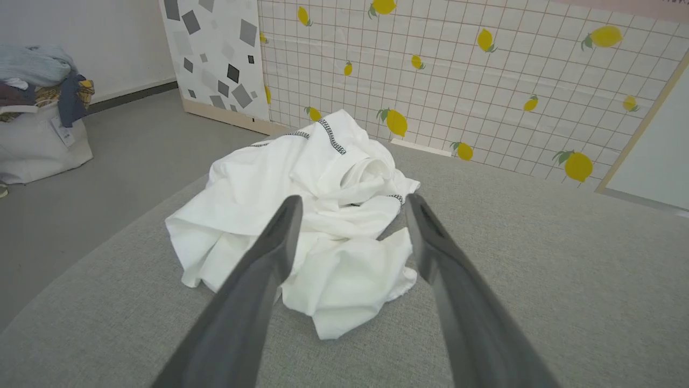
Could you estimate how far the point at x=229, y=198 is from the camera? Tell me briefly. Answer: The point at x=229, y=198 lies at roughly 24.0 cm from the camera.
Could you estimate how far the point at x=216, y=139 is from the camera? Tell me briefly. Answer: The point at x=216, y=139 lies at roughly 123.3 cm from the camera.
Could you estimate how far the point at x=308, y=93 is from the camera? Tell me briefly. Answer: The point at x=308, y=93 lies at roughly 105.0 cm from the camera.
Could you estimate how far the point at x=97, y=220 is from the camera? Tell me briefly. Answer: The point at x=97, y=220 lies at roughly 78.8 cm from the camera.
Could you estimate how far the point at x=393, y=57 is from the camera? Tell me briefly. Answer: The point at x=393, y=57 lies at roughly 85.8 cm from the camera.
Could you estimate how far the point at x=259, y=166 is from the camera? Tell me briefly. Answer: The point at x=259, y=166 lies at roughly 26.0 cm from the camera.
